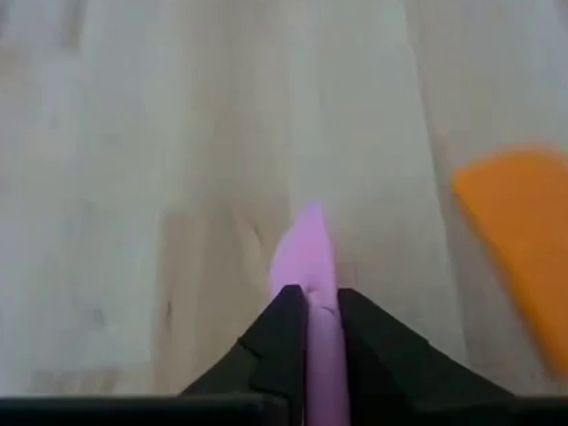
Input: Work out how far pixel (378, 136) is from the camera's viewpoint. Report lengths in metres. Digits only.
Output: 0.149
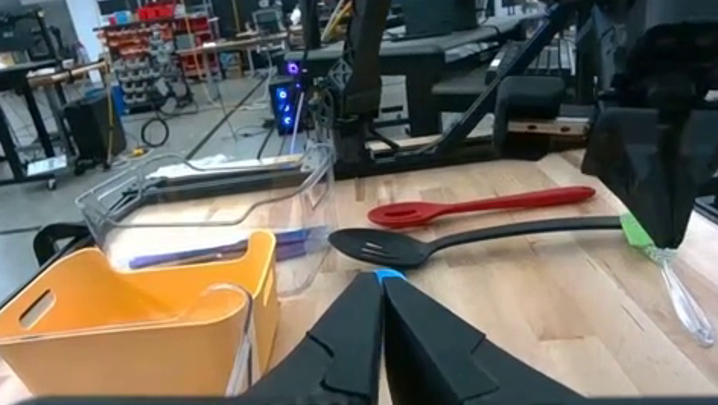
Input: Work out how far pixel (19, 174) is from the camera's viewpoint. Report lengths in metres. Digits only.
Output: 3.188
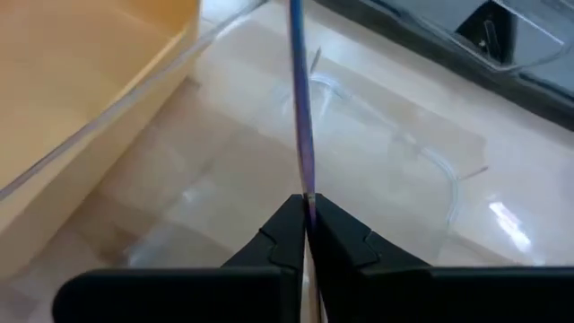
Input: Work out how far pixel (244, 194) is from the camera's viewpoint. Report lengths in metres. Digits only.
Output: 0.177
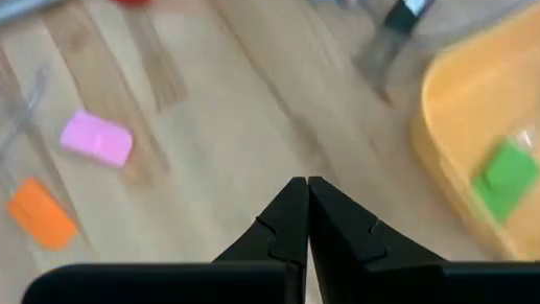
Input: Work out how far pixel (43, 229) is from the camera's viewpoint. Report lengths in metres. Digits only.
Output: 0.281
